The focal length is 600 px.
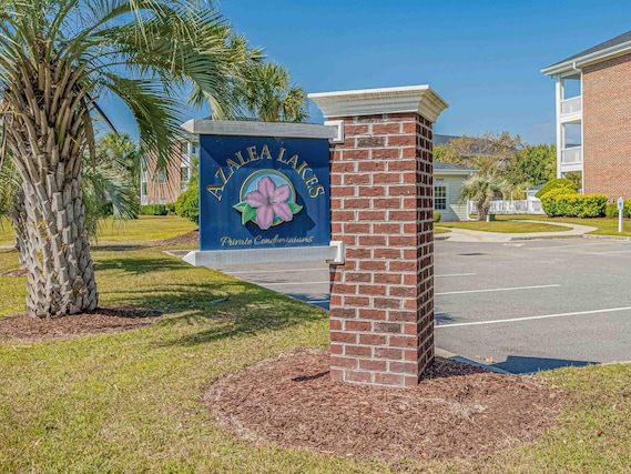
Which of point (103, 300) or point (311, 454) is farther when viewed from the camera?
point (103, 300)

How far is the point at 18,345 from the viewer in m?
6.36

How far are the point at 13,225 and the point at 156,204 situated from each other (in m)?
41.7

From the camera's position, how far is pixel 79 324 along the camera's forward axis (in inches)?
287

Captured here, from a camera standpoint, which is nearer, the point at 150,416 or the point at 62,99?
the point at 150,416

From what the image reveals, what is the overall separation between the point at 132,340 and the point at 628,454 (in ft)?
16.2

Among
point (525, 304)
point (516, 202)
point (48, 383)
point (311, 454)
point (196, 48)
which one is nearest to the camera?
point (311, 454)

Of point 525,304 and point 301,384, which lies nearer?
point 301,384

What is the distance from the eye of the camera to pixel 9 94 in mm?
7180

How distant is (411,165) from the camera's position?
435cm

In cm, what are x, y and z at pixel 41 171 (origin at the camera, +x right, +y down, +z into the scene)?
(-333, -79, 729)

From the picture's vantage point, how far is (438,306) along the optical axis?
874 centimetres

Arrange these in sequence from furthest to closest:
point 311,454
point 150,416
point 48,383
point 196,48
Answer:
point 196,48
point 48,383
point 150,416
point 311,454

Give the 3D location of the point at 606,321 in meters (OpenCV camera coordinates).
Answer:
(3.62, 1.05, 7.44)

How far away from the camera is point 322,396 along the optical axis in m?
4.31

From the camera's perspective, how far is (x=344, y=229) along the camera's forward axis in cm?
451

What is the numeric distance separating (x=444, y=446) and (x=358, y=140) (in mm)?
2222

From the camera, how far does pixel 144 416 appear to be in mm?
4121

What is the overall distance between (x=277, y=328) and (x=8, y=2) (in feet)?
14.2

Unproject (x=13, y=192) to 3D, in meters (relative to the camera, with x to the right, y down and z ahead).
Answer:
(-6.30, -0.93, 12.53)

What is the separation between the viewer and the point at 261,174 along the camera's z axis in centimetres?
446

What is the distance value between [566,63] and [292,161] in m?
32.3

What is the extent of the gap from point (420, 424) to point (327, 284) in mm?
7588
